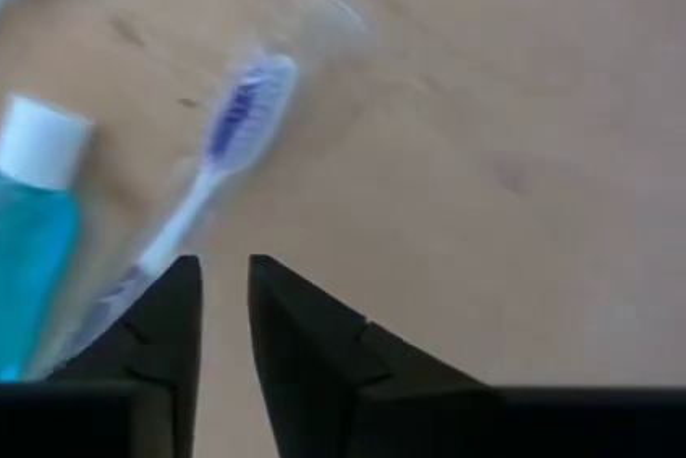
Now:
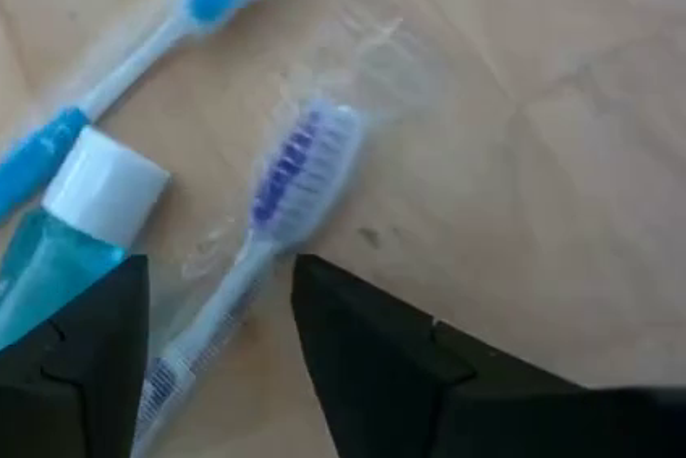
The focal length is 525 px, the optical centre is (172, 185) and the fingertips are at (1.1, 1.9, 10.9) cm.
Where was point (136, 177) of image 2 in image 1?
[66, 131]
